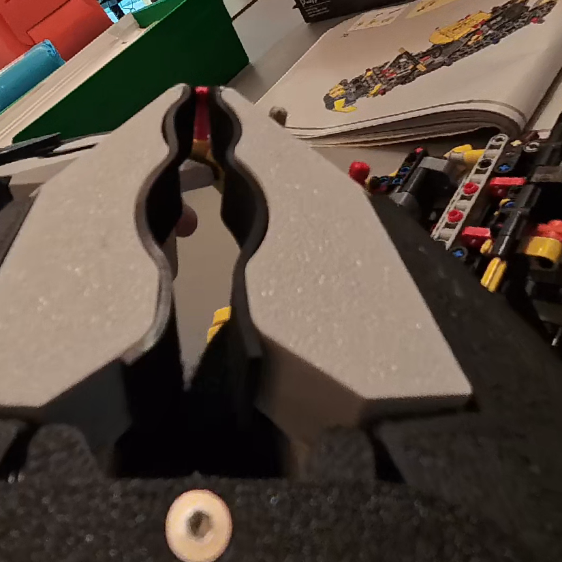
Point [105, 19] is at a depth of 52.6 inches.
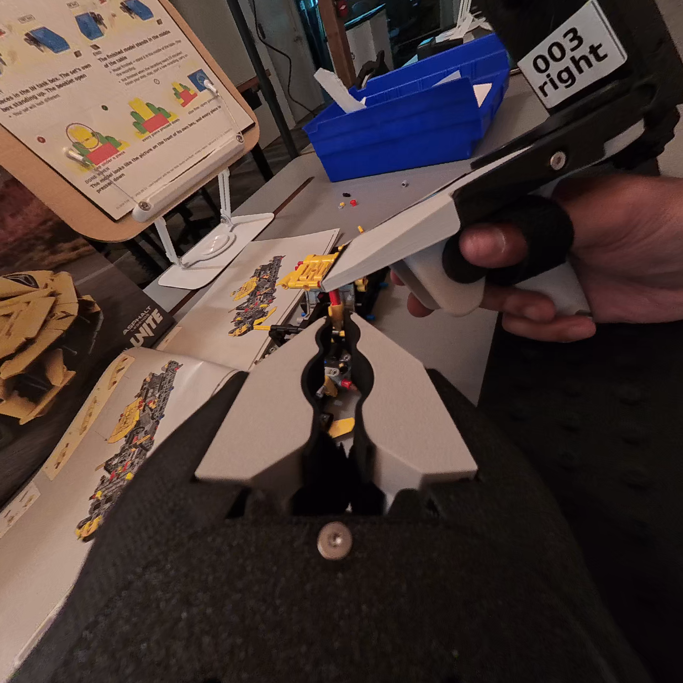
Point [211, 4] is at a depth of 134.4 inches.
